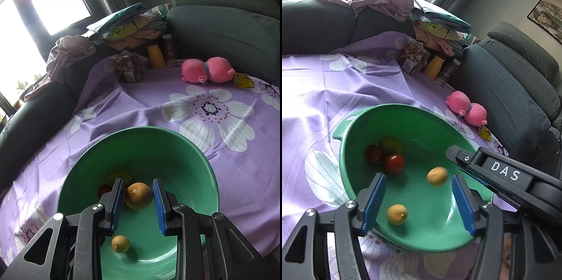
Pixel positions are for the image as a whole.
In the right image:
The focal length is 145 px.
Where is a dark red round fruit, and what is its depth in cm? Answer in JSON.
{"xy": [373, 153], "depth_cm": 19.9}
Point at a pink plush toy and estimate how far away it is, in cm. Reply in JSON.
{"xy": [466, 111], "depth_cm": 52.0}
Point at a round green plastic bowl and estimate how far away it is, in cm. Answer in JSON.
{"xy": [420, 235], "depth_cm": 16.0}
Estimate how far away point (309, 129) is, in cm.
15.4
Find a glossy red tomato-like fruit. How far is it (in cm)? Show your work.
Location: (394, 163)
Opposite edges: (383, 162), (404, 165)
Span in the image = sqrt((404 - 383)^2 + (165 - 162)^2) = 21 px
Real span ≈ 3.1 cm
Distance = focal length * real span / span in the image = 145 * 3.1 / 21 = 21.4 cm
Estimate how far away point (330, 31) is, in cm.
31.2
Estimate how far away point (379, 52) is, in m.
0.469
